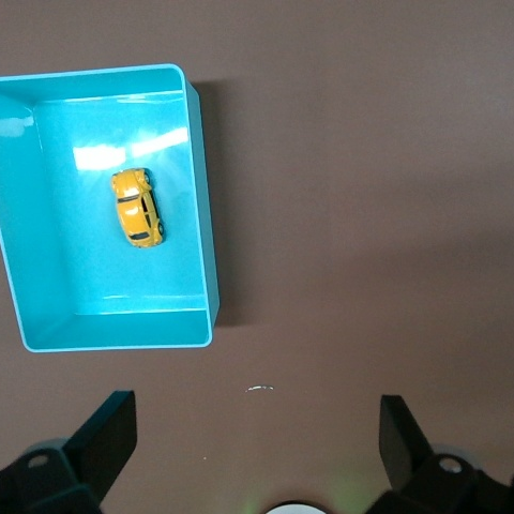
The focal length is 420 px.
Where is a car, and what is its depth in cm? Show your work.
Position in the image: (137, 211)
Opposite edges: (126, 169), (147, 247)
Size in pixels = √((147 − 126)² + (247 − 169)²) = 81 px
Real size ≈ 10.2 cm
Distance = focal length × real size ÷ size in pixels = 420 × 10.2 ÷ 81 = 52.9 cm
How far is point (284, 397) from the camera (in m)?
0.623
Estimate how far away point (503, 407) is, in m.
0.617
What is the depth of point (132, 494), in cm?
67.0
